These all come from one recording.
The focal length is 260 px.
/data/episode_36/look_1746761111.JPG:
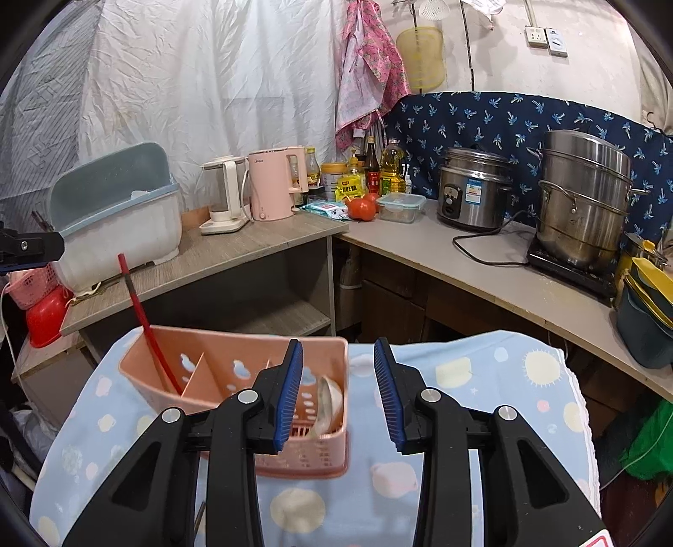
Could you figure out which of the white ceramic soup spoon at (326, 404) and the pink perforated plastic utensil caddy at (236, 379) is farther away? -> The pink perforated plastic utensil caddy lies farther out.
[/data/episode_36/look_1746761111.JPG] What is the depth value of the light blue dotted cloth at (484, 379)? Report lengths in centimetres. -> It's about 28.0 centimeters away.
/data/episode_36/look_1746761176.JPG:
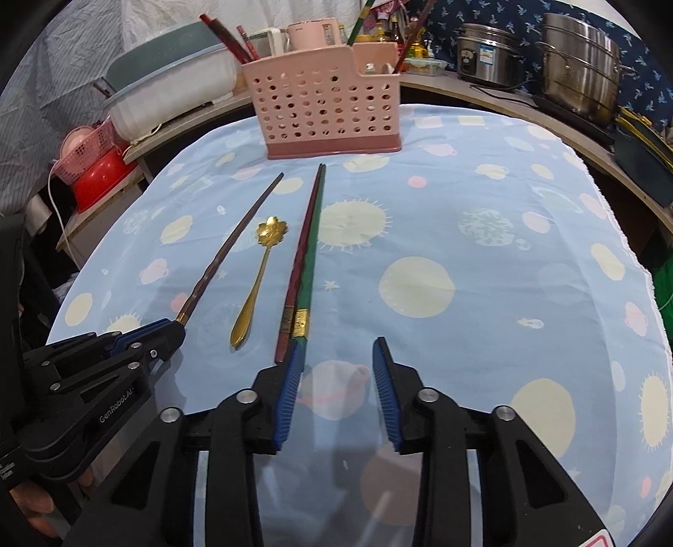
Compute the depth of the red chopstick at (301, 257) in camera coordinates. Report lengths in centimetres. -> About 19.7 centimeters from the camera.
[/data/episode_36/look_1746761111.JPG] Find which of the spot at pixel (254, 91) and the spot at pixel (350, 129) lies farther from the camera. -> the spot at pixel (350, 129)
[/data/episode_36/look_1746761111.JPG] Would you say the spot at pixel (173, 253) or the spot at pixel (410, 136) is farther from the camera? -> The spot at pixel (410, 136).
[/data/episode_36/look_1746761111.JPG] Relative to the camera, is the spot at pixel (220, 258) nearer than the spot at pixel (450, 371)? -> no
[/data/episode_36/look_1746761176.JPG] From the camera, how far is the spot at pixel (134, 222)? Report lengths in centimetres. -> Around 29.6 centimeters.
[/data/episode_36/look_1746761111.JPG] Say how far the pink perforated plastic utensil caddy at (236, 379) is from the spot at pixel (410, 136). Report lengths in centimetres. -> That's roughly 124.4 centimeters.
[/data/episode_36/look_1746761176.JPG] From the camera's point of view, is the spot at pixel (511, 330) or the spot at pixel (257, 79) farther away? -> That would be the spot at pixel (257, 79).
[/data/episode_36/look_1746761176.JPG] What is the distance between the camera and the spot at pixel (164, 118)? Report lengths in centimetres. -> Roughly 49.3 centimeters.
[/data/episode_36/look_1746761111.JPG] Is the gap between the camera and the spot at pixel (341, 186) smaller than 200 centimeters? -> yes
